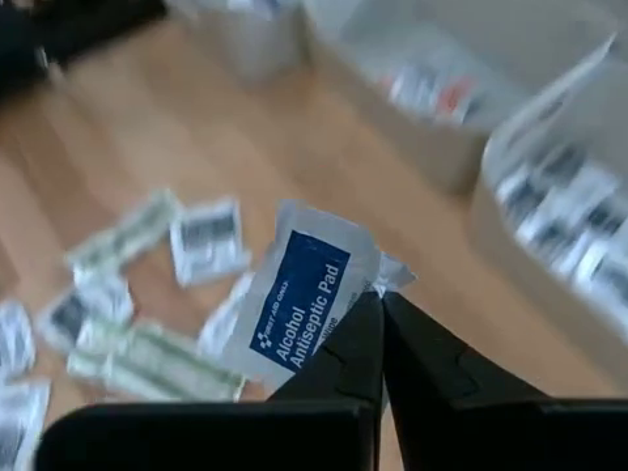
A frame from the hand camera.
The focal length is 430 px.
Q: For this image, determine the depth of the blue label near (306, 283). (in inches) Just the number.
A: 4.6
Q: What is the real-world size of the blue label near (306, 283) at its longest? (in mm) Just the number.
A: 36
